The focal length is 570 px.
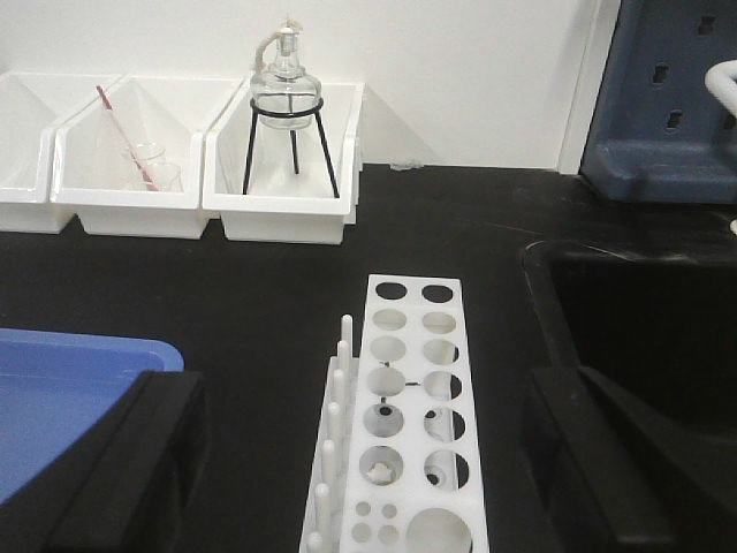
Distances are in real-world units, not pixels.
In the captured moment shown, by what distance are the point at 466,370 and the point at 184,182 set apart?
1.700 feet

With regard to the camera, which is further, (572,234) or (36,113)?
(36,113)

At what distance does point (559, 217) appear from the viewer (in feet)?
2.269

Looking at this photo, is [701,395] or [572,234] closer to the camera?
[572,234]

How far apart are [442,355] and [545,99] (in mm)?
497

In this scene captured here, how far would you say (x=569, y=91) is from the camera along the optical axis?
28.94 inches

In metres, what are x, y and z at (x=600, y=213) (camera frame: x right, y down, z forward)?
(0.282, -0.055, 0.698)

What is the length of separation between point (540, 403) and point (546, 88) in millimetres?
703

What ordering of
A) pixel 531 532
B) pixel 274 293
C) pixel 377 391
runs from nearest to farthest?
pixel 377 391 < pixel 531 532 < pixel 274 293

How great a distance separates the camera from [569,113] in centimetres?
75.1

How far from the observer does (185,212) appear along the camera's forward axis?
2.012 feet

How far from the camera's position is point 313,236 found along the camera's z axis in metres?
0.630

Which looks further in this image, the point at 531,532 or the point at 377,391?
the point at 531,532

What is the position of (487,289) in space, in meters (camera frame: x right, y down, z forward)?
(0.121, 0.032, 0.579)

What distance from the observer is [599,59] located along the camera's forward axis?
2.287ft

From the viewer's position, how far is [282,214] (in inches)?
23.88

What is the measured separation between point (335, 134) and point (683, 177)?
42.9 centimetres

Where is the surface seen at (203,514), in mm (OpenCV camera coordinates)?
(-109, 169, 379)

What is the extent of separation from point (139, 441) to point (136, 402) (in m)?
0.014

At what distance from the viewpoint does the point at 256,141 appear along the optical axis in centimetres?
70.0

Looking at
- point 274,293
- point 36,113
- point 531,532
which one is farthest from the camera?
point 36,113

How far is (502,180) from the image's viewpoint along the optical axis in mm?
770

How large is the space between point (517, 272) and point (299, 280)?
0.228m
